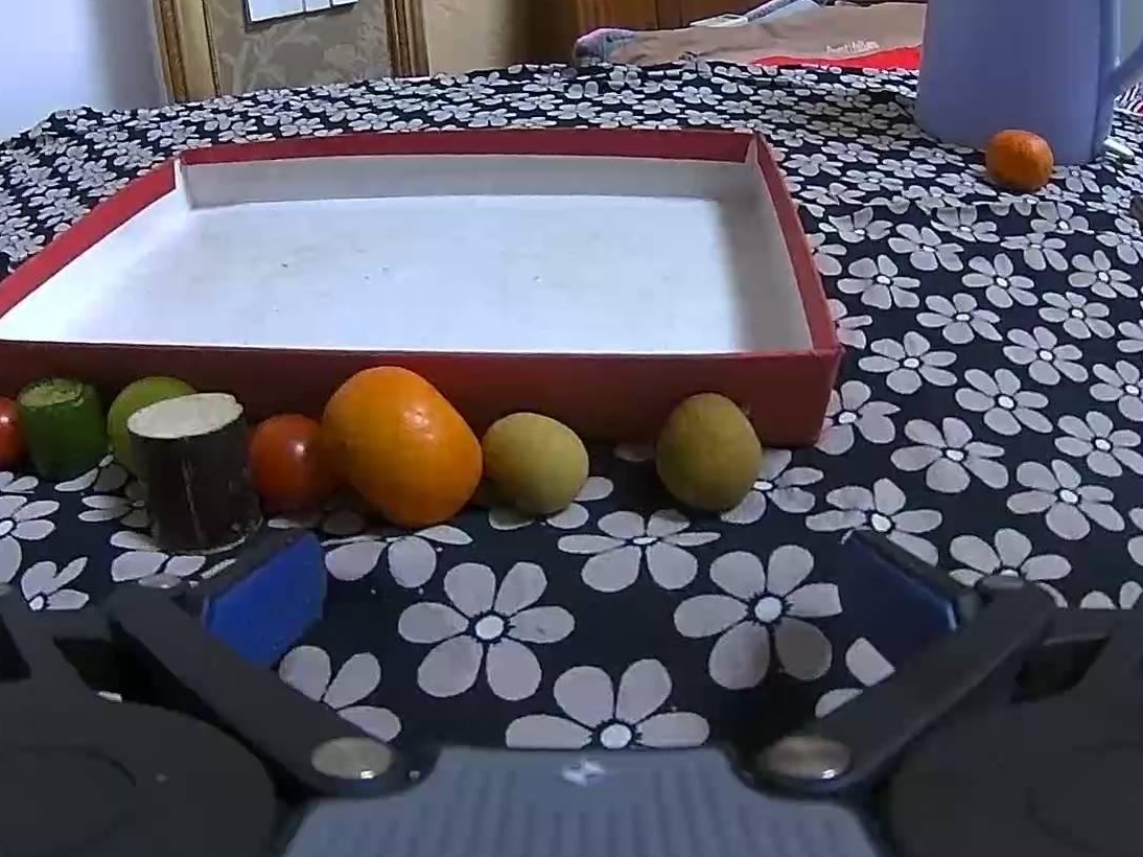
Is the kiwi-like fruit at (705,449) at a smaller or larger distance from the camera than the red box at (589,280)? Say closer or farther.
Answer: Closer.
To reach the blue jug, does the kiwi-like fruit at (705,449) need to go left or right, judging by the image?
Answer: Right.
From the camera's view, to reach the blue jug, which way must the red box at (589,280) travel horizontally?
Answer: Right.
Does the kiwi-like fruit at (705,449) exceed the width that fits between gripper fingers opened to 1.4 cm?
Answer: Yep.
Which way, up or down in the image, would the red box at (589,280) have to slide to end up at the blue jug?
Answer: Up.
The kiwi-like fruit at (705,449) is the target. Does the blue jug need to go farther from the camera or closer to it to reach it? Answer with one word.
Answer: Closer.
